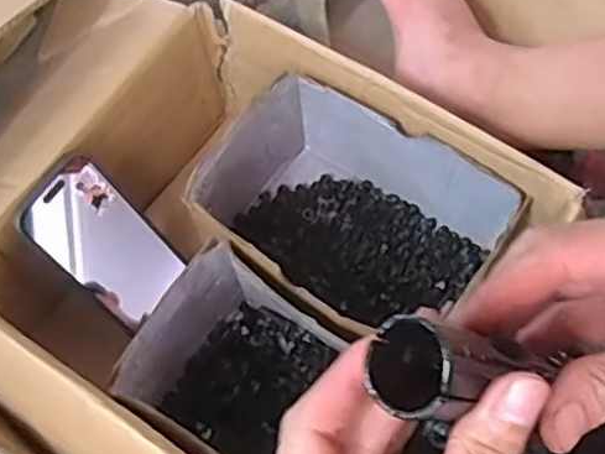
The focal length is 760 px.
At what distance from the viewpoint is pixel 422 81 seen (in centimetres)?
60.2

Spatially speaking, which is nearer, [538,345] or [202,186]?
[538,345]

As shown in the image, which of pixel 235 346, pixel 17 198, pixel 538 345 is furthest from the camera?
pixel 235 346

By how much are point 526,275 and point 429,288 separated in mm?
324

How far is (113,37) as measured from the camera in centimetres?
60.3

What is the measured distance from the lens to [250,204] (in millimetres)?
638

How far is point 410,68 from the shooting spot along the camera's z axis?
23.90 inches

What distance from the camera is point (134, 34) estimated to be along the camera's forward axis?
1.956ft

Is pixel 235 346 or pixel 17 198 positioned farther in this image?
pixel 235 346

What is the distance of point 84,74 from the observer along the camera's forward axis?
592 millimetres

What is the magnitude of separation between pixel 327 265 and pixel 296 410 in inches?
13.93

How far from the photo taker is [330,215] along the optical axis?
63.1cm

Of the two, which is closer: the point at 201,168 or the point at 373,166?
the point at 201,168

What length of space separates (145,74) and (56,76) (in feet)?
0.278

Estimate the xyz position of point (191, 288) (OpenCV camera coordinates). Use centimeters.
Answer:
(-7.7, 4.3, 52.8)

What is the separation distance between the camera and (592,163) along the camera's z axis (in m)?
0.638

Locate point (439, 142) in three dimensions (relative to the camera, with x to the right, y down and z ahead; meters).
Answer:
(0.100, -0.061, 0.556)

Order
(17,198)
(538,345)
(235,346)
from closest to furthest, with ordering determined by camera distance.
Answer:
1. (538,345)
2. (17,198)
3. (235,346)

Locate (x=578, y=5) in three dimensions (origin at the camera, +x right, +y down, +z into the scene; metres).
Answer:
(0.222, -0.178, 0.611)

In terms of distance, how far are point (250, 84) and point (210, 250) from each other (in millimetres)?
187

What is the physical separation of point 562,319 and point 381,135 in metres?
0.283

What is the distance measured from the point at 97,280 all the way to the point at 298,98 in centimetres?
20.9

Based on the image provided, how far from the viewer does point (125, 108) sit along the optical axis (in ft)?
1.859
